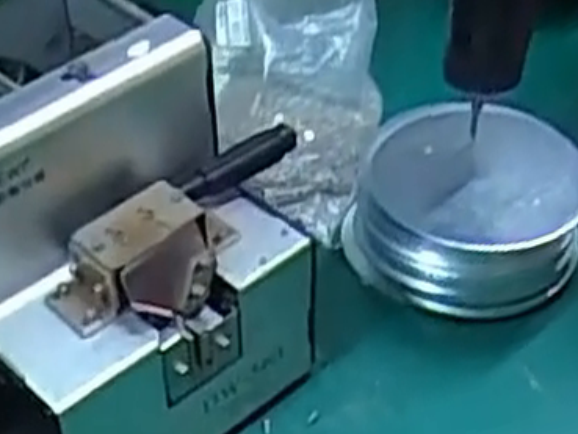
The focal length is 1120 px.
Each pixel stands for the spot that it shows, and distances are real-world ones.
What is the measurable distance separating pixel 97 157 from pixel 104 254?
41 mm

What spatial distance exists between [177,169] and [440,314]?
0.14 meters

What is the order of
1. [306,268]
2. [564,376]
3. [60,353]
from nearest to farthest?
[60,353] → [306,268] → [564,376]

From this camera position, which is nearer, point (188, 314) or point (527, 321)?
point (188, 314)

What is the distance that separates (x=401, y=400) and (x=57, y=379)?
0.16 metres

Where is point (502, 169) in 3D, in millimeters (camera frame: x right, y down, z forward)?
(92, -20, 495)

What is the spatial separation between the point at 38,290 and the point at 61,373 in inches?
1.40

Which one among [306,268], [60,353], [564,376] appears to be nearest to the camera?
[60,353]

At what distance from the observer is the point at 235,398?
0.44 meters

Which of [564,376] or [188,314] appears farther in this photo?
[564,376]

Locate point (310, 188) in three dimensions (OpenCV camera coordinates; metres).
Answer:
(0.011, -0.014, 0.556)

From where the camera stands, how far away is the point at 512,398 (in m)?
0.48

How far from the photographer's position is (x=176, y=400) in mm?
418

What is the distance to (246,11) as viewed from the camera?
0.60 metres

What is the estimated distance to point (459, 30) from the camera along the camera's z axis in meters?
0.46

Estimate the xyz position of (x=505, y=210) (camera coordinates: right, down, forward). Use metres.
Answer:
(0.090, -0.002, 0.478)

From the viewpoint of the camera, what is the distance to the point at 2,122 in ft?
1.24

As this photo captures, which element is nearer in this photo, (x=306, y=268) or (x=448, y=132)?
(x=306, y=268)

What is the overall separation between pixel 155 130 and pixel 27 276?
0.237 ft

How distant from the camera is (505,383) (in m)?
0.48

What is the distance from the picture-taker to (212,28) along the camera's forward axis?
23.46 inches

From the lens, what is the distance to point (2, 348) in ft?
1.27

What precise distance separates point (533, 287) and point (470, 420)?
0.07 metres
